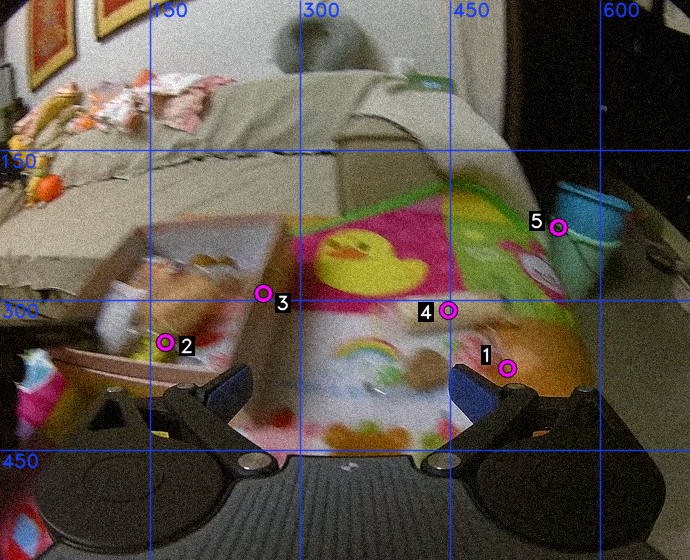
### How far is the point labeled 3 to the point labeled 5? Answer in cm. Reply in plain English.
As the crow flies, the point labeled 3 to the point labeled 5 is 109.6cm.

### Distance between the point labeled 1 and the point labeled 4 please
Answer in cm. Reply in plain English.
The point labeled 4 lies at a distance from the point labeled 1 of about 7.1cm.

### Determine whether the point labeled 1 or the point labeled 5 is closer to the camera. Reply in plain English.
Measured from the camera, the closer of the point labeled 1 and the point labeled 5 is the point labeled 1.

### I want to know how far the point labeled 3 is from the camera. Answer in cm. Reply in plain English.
The estimated depth of the point labeled 3 from the camera is 24.0cm.

